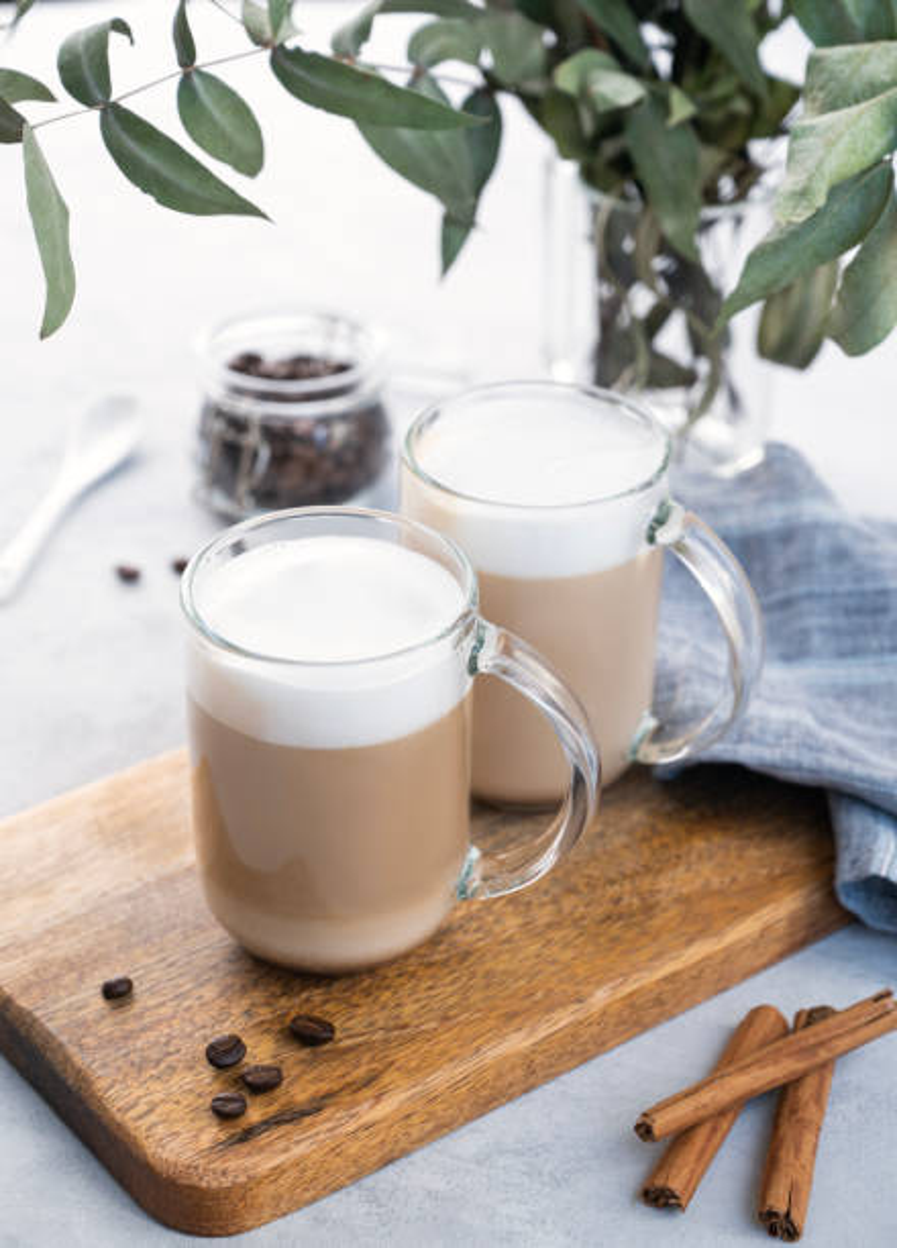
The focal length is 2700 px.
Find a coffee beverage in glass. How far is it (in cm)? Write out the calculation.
Pixel: (349, 737)
Endpoints: (325, 508), (378, 961)
Apparent size = √((378 − 325)² + (961 − 508)²) = 456 px
Physical size ≈ 12.5 cm
Depth = focal length × physical size / apparent size = 2700 × 12.5 / 456 = 74.0 cm
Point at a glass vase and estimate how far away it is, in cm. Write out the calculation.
Pixel: (657, 319)
Endpoints: (551, 160), (759, 461)
Apparent size = √((759 − 551)² + (461 − 160)²) = 366 px
Physical size ≈ 13.6 cm
Depth = focal length × physical size / apparent size = 2700 × 13.6 / 366 = 100.3 cm
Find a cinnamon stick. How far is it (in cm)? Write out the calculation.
Pixel: (796, 1145)
Endpoints: (777, 1238), (820, 1006)
Apparent size = √((820 − 777)² + (1238 − 1006)²) = 236 px
Physical size ≈ 6.4 cm
Depth = focal length × physical size / apparent size = 2700 × 6.4 / 236 = 73.2 cm
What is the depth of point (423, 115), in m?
0.724
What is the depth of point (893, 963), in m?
0.807
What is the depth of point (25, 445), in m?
1.058
